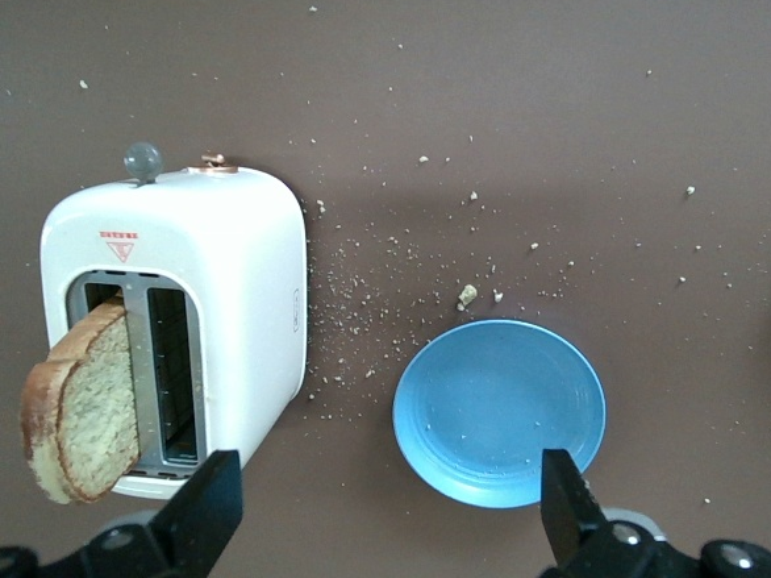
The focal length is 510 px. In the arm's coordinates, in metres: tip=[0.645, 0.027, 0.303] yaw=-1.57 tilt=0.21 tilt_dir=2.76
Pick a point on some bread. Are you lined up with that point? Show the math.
Bread: at (76, 400)
Spot straight below the gripper: (440, 240)
Gap right in the image ≈ -0.196 m
Gap up in the image ≈ -0.043 m
Image right, in the arm's axes = (cos(yaw), sin(yaw)) = (cos(-1.57), sin(-1.57)) = (0.001, -1.000)
Image up, in the arm's axes = (-sin(yaw), cos(yaw)) = (1.000, 0.001)
Move = gap right · image right + gap up · image up = -0.196 · (0.001, -1.000) + (-0.043) · (1.000, 0.001) = (-0.043, 0.196) m
Target = tip + move = (0.645, 0.027) + (-0.043, 0.196) = (0.602, 0.223) m
Distance to move = √((-0.043)² + 0.196²) = 0.201 m
Lined up (within 0.02 m)? 0.201 ≥ 0.02, so no
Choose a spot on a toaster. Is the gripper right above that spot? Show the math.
Toaster: at (200, 245)
Spot straight below the gripper: (440, 240)
Gap right in the image ≈ -0.138 m
Gap up in the image ≈ 0.035 m
Image right, in the arm's axes = (cos(yaw), sin(yaw)) = (cos(-1.57), sin(-1.57)) = (0.001, -1.000)
Image up, in the arm's axes = (-sin(yaw), cos(yaw)) = (1.000, 0.001)
Move = gap right · image right + gap up · image up = -0.138 · (0.001, -1.000) + 0.035 · (1.000, 0.001) = (0.035, 0.138) m
Target = tip + move = (0.645, 0.027) + (0.035, 0.138) = (0.680, 0.165) m
Distance to move = √(0.035² + 0.138²) = 0.142 m
Lined up (within 0.02 m)? 0.142 ≥ 0.02, so no
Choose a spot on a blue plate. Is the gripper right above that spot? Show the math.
Blue plate: at (497, 393)
Spot straight below the gripper: (440, 240)
Gap right in the image ≈ 0.054 m
Gap up in the image ≈ -0.148 m
Image right, in the arm's axes = (cos(yaw), sin(yaw)) = (cos(-1.57), sin(-1.57)) = (0.001, -1.000)
Image up, in the arm's axes = (-sin(yaw), cos(yaw)) = (1.000, 0.001)
Move = gap right · image right + gap up · image up = 0.054 · (0.001, -1.000) + (-0.148) · (1.000, 0.001) = (-0.148, -0.054) m
Target = tip + move = (0.645, 0.027) + (-0.148, -0.054) = (0.497, -0.027) m
Distance to move = √((-0.148)² + (-0.054)²) = 0.158 m
Lined up (within 0.02 m)? 0.158 ≥ 0.02, so no
